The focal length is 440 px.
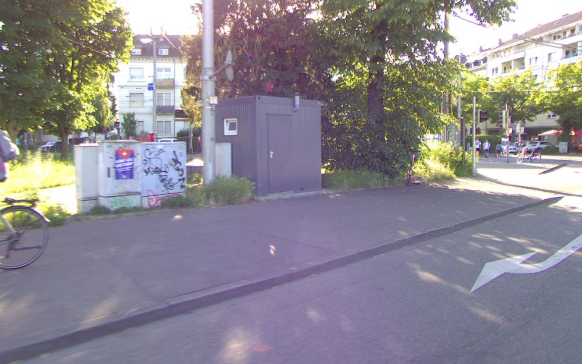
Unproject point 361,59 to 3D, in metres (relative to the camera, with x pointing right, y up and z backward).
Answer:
(2.38, 4.03, -14.86)

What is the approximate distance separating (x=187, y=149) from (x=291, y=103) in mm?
3482

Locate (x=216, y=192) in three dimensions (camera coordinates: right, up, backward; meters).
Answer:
(-1.75, -0.23, -10.05)

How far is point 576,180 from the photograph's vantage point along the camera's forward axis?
1813 centimetres

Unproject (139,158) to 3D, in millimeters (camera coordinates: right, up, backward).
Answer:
(-3206, 481, -8988)

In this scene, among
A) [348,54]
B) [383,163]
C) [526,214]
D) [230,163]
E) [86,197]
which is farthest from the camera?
[383,163]

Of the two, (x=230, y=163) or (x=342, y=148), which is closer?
(x=230, y=163)

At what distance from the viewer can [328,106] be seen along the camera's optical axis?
1742cm

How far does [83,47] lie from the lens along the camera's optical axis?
2611cm

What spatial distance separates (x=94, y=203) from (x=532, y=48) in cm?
7845

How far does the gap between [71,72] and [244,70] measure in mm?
18172

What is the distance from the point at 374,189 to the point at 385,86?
5601 millimetres

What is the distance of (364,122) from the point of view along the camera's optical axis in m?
16.2

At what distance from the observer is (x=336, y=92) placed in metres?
17.1

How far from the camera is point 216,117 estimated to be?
1233cm

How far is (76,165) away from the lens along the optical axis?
28.3ft

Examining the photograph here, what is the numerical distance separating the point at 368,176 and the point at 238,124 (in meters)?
5.24

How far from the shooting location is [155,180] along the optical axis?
9.32 m

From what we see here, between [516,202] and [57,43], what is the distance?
20.4 meters

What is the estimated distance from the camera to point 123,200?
881 centimetres

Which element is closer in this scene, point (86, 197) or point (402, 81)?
point (86, 197)

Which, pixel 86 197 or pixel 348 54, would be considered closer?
pixel 86 197

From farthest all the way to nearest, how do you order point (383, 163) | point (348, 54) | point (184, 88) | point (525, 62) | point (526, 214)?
point (525, 62) → point (184, 88) → point (383, 163) → point (348, 54) → point (526, 214)
